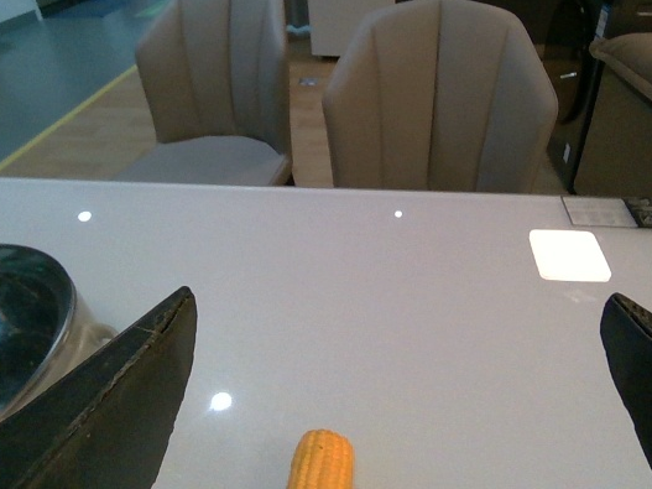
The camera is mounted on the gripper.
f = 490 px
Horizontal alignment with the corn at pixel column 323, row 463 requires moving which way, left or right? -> The corn at pixel column 323, row 463? left.
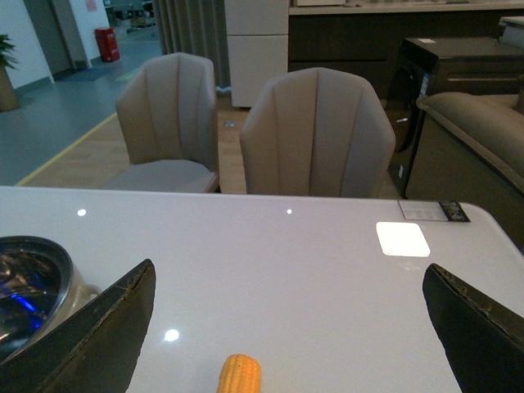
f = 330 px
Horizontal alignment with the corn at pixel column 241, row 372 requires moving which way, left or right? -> The corn at pixel column 241, row 372? left.
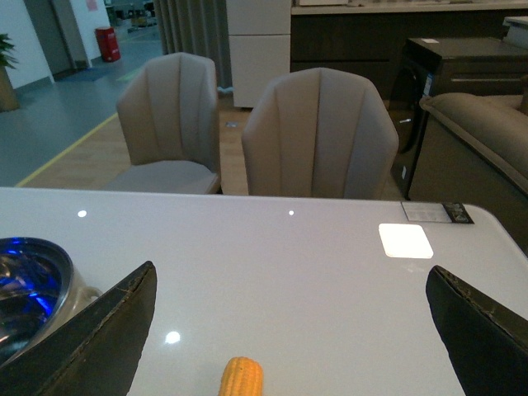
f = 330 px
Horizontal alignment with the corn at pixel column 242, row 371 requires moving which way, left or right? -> The corn at pixel column 242, row 371? left.
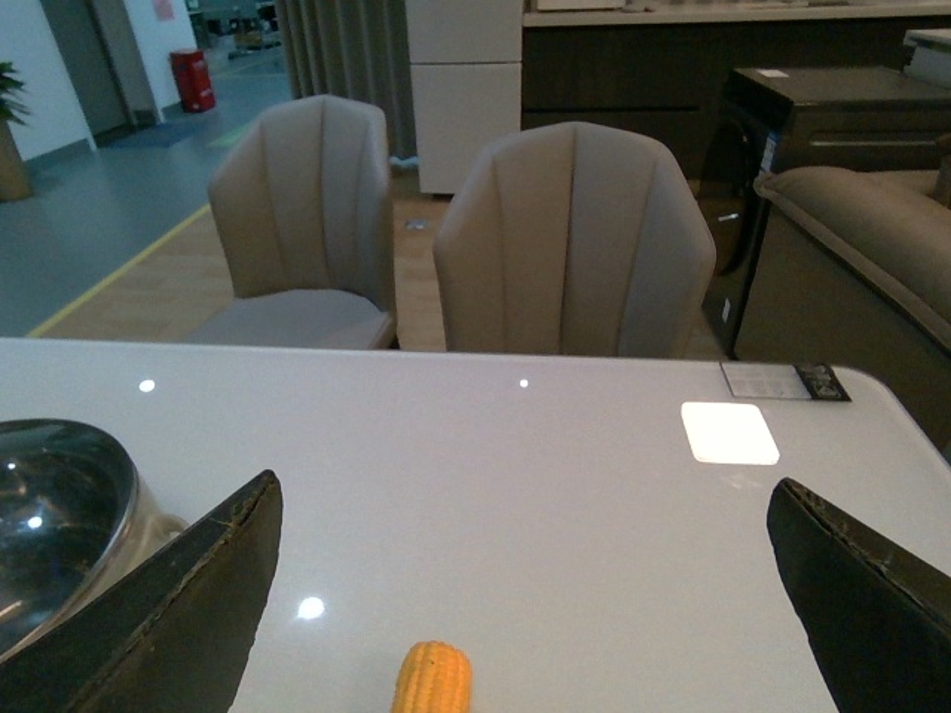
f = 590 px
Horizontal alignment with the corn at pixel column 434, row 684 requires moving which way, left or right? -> The corn at pixel column 434, row 684? left.
